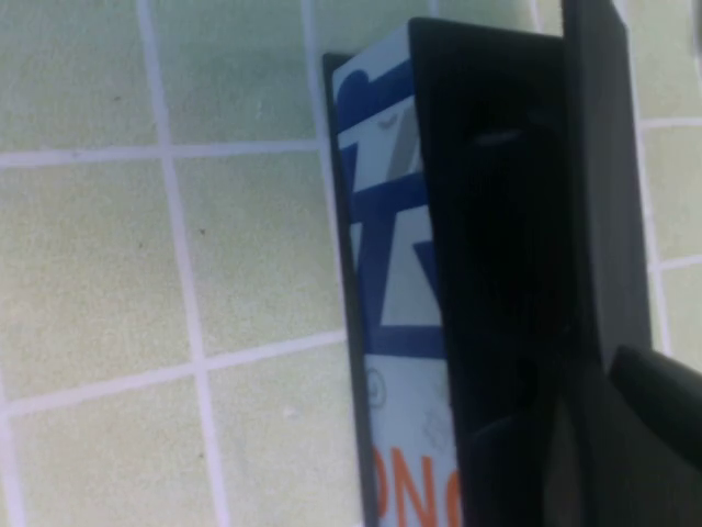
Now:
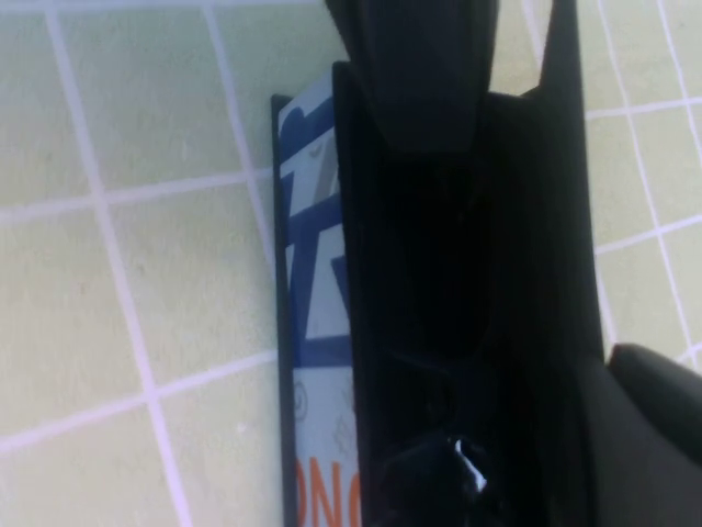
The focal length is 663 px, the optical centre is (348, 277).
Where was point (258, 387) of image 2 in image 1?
[309, 370]
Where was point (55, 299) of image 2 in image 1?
[110, 253]
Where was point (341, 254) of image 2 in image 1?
[427, 238]
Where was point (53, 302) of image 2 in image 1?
[108, 256]
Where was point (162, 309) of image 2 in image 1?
[220, 276]
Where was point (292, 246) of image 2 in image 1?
[359, 224]
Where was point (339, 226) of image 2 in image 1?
[424, 208]
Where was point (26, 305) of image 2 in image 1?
[80, 256]
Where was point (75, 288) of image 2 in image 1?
[132, 243]
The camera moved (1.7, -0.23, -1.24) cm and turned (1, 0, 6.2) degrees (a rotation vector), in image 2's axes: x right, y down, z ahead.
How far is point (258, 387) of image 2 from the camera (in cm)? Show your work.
In image 1: (309, 370)
Lens distortion: small
Corrected for the turn = (309, 370) rotated by (-1, 0, -6.2) degrees = (320, 385)
Shift in x = 320 - 258 = 62 px
Pixels from centre = 320 - 348 = -28 px
Depth = (focal length * move right - pixels from centre * move ahead) / shift = (663 * 1.7 - (-28) * (-1.24)) / 62 = (1127.1 - 34.72) / 62 = 1092.38 / 62 = 17.6 cm
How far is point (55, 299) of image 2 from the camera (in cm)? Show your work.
In image 1: (110, 253)
Lens distortion: small
Corrected for the turn = (110, 253) rotated by (-1, 0, -6.2) degrees = (109, 290)
Shift in x = 109 - 55 = 54 px
Pixels from centre = 109 - 348 = -239 px
Depth = (focal length * move right - pixels from centre * move ahead) / shift = (663 * 1.7 - (-239) * (-1.24)) / 54 = (1127.1 - 296.36) / 54 = 830.74 / 54 = 15.4 cm
